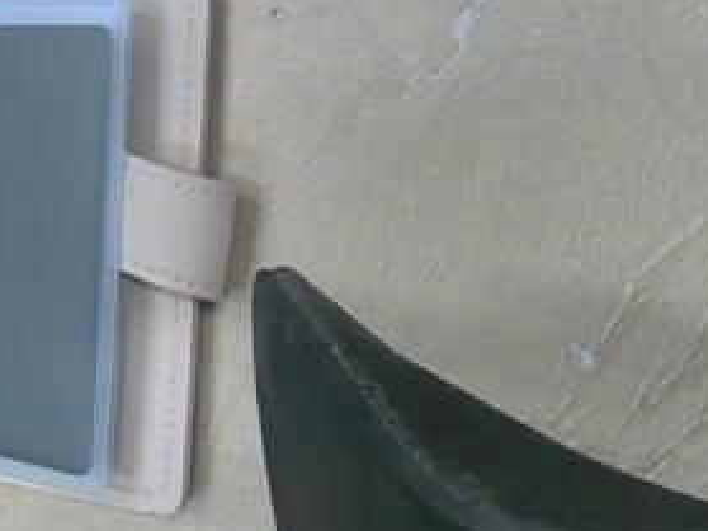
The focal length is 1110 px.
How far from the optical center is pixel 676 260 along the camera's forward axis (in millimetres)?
195

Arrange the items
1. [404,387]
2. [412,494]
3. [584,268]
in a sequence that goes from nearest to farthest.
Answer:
[412,494] → [404,387] → [584,268]

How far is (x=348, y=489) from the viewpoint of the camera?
0.320 ft

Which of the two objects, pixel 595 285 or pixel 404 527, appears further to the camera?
pixel 595 285

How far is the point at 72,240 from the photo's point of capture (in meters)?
0.206

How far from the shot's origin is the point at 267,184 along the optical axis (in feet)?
0.683

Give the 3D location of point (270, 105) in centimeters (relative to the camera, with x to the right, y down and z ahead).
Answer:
(-1.6, -3.0, 20.6)

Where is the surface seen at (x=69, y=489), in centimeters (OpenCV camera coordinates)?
(-5.6, 4.4, 21.5)

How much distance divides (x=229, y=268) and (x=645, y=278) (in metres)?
0.072

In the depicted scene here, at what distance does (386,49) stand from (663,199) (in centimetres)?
5.2

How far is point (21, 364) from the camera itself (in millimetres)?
211

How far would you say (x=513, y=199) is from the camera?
199 mm

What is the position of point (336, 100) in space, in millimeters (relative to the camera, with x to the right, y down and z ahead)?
(-4, -30, 204)

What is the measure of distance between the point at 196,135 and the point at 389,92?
37mm

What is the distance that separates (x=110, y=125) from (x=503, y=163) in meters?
0.070

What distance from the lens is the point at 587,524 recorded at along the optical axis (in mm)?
73

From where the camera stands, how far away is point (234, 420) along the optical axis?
0.704 ft

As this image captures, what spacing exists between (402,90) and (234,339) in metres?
0.056

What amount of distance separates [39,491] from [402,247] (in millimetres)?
92

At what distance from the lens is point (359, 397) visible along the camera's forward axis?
101 millimetres

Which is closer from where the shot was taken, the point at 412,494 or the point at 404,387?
the point at 412,494

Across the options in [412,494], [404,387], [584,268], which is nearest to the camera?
[412,494]

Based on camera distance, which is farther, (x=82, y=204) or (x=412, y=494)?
(x=82, y=204)
